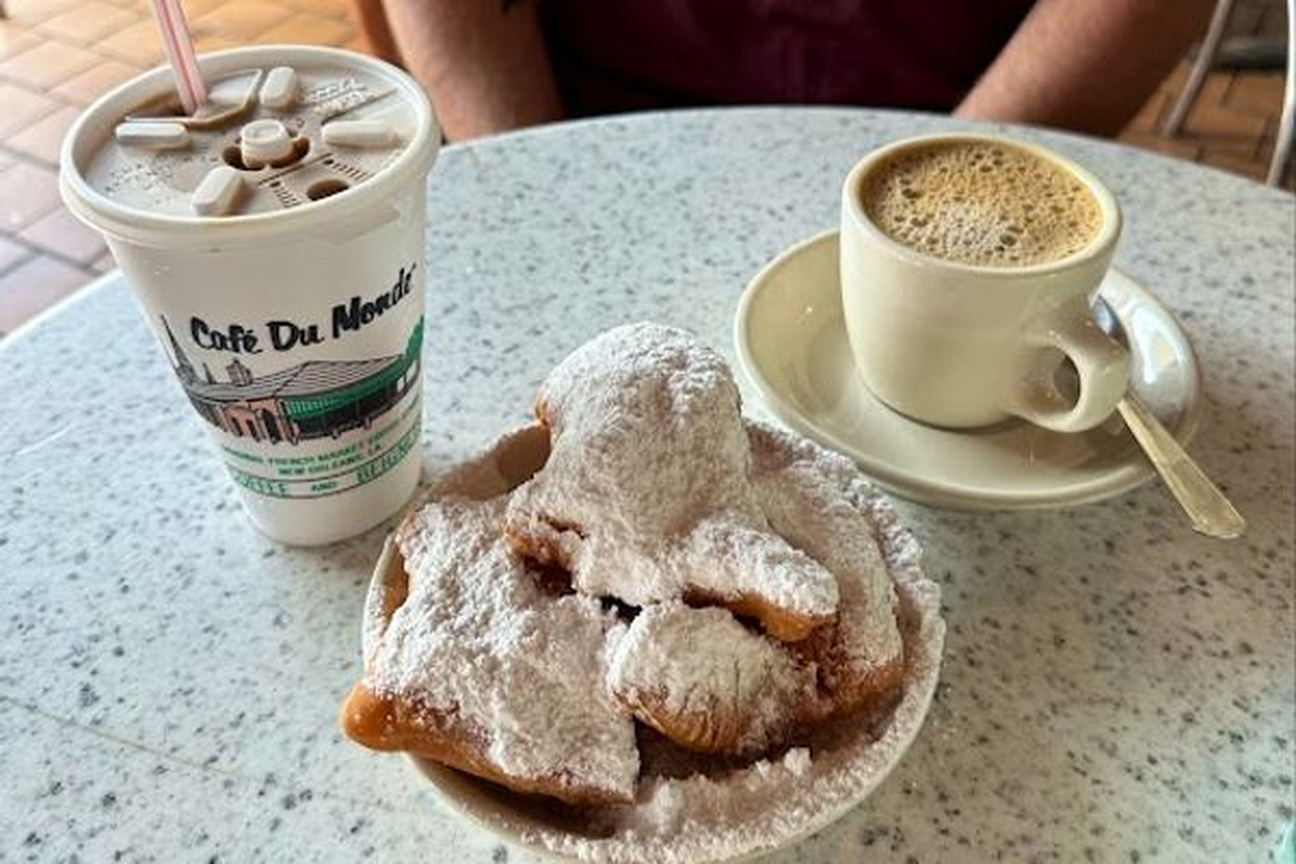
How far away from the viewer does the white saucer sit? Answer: Approximately 56.8 cm
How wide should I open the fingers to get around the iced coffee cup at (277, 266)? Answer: Approximately 7.7 cm
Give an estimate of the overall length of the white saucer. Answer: Approximately 14.5 cm
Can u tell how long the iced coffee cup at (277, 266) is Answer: Approximately 13.1 cm
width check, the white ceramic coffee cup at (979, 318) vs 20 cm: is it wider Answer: Nope
